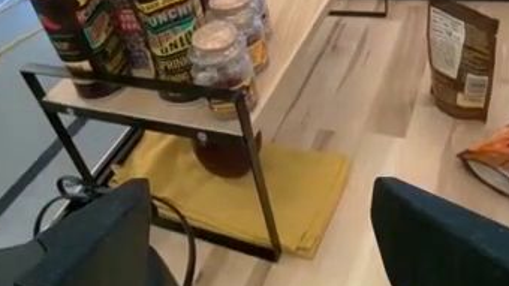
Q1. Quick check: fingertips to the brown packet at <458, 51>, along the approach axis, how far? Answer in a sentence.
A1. Counting only the direction the gripper points, the brown packet at <458, 51> is ahead of the jaw tips by 346 millimetres.

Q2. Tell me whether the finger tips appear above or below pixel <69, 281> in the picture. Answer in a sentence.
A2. The finger tips appear above pixel <69, 281> in the picture.

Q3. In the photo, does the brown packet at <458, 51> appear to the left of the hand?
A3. Nope

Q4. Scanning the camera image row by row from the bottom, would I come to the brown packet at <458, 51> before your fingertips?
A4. Nope.

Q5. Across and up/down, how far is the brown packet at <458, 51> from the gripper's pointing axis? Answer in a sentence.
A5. In the end effector's frame, pointing the fingers straight at the brown packet at <458, 51> calls for a shift of 219 millimetres to the right and 34 millimetres down.

